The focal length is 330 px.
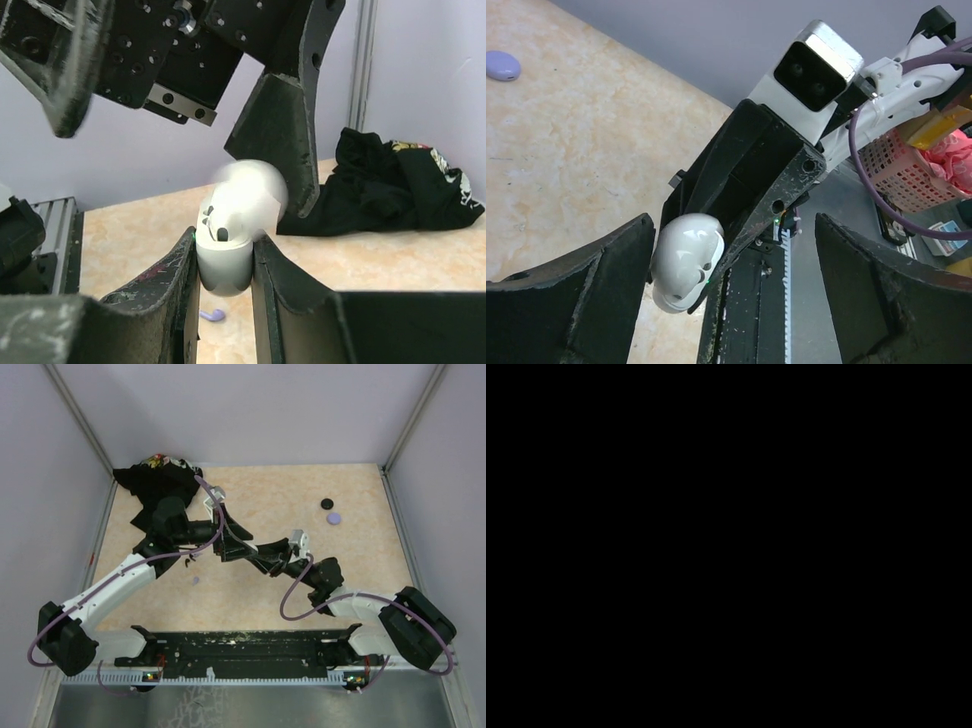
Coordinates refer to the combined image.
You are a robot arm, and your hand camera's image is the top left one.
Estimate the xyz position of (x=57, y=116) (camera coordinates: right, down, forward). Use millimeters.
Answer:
(-45, -16, 79)

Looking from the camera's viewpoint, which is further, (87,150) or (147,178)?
(147,178)

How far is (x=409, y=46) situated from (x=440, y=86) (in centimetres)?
12.0

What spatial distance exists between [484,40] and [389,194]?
31.9cm

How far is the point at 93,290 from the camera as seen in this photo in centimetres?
47.1

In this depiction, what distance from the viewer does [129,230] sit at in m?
0.60

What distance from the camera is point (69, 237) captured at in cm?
59.7

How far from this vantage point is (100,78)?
146 millimetres

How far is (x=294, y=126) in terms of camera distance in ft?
0.47

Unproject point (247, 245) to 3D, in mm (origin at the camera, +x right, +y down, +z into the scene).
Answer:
(2, 21, 110)

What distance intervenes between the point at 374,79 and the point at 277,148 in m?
0.80

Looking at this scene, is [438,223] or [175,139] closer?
[438,223]

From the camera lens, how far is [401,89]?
766mm

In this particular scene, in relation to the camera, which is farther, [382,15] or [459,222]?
[382,15]

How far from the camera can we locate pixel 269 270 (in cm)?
9.5

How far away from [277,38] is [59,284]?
484 millimetres

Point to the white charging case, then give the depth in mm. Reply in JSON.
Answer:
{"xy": [223, 269], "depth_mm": 108}

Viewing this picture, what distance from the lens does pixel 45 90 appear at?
98mm
